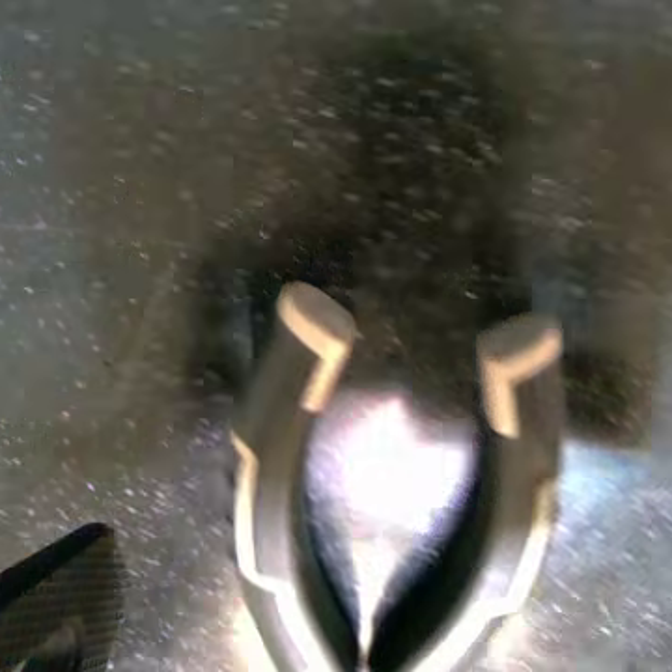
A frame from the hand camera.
The horizontal offset in the image from the tool tip to the pliers is 1.3 cm to the right.
The pliers appears at a camera distance of 10.9 cm.
Measured in the wrist cam image, the pliers's vertical distance from the end effector's aim line is 1.4 cm down.
